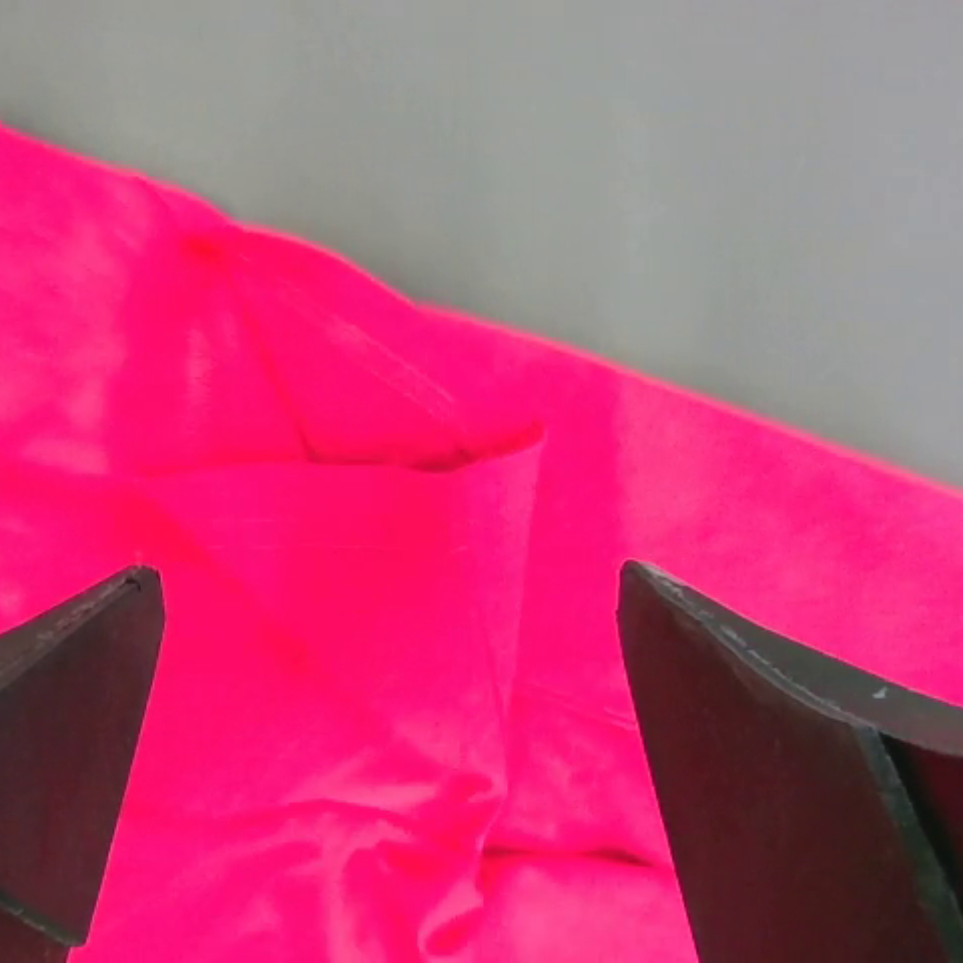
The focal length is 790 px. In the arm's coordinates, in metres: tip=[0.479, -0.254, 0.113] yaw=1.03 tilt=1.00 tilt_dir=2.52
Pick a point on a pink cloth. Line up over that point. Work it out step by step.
Pink cloth: at (75, 376)
Where the gripper would land: (354, 582)
Gap right in the picture ≈ -0.082 m
Gap up in the picture ≈ 0.059 m
Picture right, in the arm's axes = (cos(yaw), sin(yaw)) = (cos(1.03), sin(1.03)) = (0.515, 0.857)
Picture up, in the arm's axes = (-sin(yaw), cos(yaw)) = (-0.857, 0.515)
Move = gap right * picture right + gap up * picture up = -0.082 * (0.515, 0.857) + 0.059 * (-0.857, 0.515) = (-0.093, -0.040) m
Target = tip + move = (0.479, -0.254) + (-0.093, -0.040) = (0.386, -0.294) m
Length of the move = sqrt((-0.093)^2 + (-0.040)^2) = 0.101 m
Lined up already (within 0.02 m)? 0.101 >= 0.02, so no
